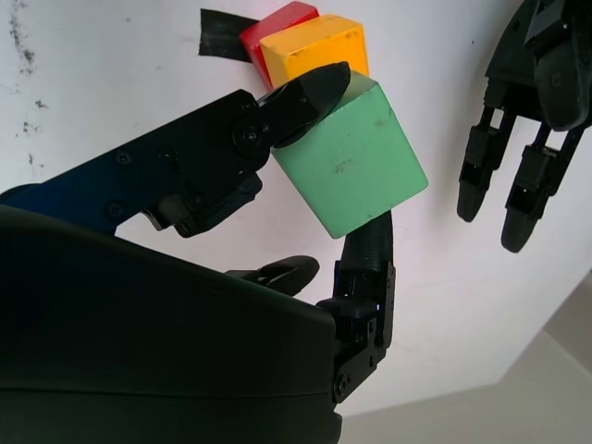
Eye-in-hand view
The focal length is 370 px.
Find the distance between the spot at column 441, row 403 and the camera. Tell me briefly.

It's roughly 0.727 m from the lens.

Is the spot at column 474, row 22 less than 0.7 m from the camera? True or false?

true

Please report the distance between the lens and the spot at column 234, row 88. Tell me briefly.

Somewhere near 0.273 m.

